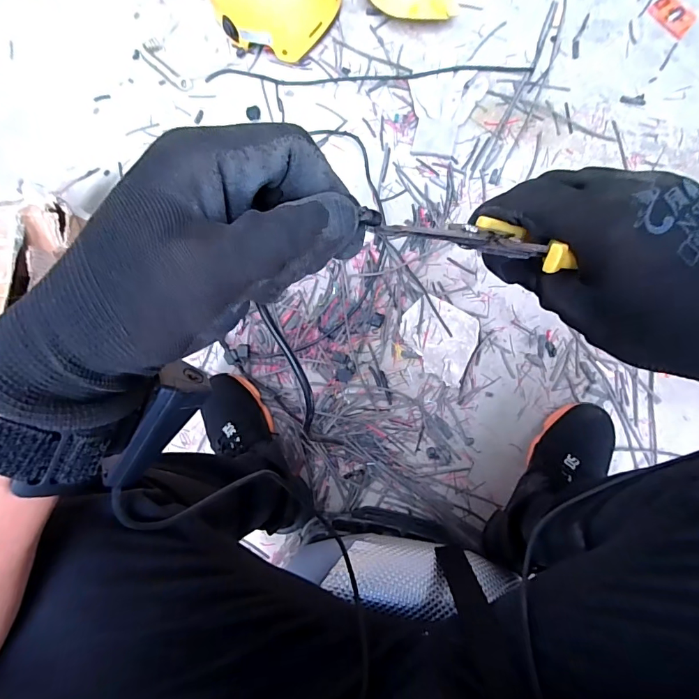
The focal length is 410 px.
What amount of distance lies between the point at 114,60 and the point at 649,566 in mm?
1114

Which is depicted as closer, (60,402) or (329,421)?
(60,402)

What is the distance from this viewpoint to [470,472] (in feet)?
2.136

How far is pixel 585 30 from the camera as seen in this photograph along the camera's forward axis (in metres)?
0.719

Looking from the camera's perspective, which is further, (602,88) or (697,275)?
(602,88)

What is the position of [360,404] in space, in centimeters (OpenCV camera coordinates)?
(1.8, 9.0, 67.7)

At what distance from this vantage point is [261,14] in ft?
2.356

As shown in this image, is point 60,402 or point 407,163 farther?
point 407,163

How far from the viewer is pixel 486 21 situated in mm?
743

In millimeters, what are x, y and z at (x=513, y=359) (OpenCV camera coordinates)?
(265, 16, 664)

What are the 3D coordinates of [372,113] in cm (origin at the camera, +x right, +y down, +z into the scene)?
(4.2, -42.7, 74.1)

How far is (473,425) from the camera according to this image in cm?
65.7

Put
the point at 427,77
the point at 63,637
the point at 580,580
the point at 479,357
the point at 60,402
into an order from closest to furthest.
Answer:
1. the point at 60,402
2. the point at 63,637
3. the point at 580,580
4. the point at 479,357
5. the point at 427,77

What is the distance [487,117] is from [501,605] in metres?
0.733

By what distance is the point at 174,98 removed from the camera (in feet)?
2.571

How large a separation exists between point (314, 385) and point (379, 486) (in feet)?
0.643

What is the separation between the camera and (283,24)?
0.725m

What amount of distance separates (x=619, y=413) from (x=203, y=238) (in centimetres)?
69.9

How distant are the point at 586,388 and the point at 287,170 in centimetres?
64.1

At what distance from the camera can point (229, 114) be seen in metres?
0.768

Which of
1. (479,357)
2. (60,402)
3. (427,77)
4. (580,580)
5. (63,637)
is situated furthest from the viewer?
(427,77)

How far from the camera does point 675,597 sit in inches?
10.27

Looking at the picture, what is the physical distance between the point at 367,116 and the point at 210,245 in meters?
0.728
